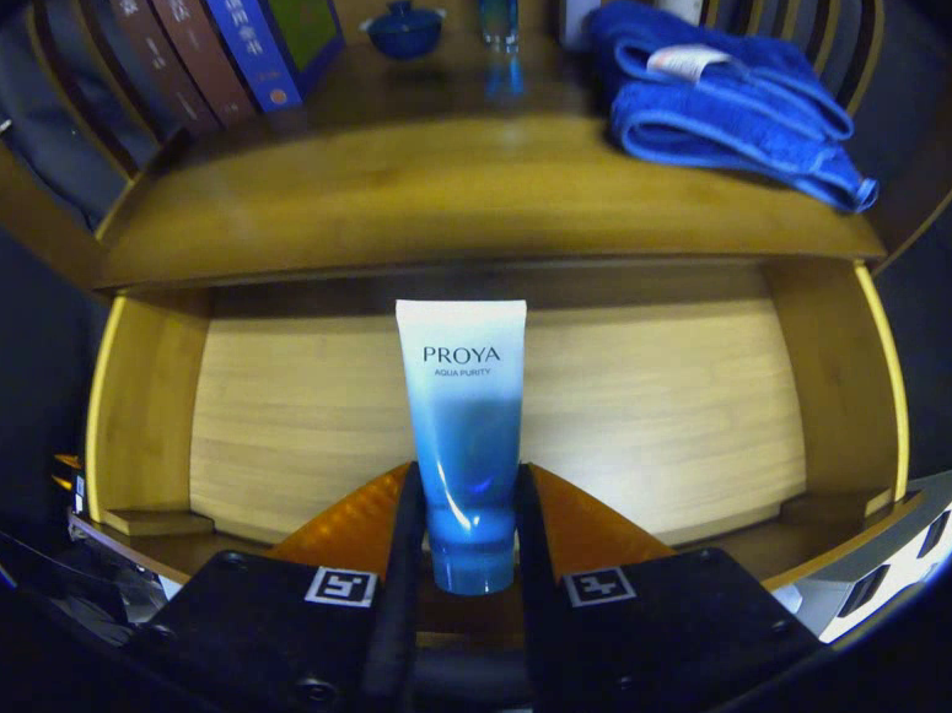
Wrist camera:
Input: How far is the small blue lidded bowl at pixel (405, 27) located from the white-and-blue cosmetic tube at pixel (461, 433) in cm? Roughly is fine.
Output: 33 cm
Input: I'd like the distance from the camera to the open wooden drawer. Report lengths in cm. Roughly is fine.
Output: 21 cm
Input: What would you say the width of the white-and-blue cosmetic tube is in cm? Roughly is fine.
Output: 3 cm
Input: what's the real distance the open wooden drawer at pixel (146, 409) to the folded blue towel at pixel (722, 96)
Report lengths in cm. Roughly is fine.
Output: 42 cm
